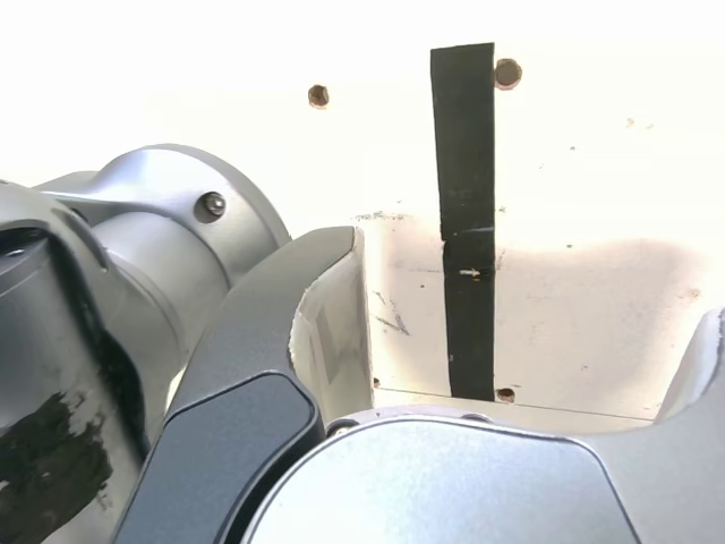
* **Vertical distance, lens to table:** 15.8 centimetres
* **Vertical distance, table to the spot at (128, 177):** 1.8 centimetres
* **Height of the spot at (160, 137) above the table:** 0.0 centimetres
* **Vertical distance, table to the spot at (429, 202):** 0.0 centimetres
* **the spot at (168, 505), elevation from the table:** 13.2 centimetres
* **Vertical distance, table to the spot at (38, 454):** 11.1 centimetres
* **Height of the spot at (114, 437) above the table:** 9.2 centimetres
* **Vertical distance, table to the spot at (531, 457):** 11.8 centimetres
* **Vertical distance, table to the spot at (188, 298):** 4.5 centimetres
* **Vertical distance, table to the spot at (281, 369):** 10.8 centimetres
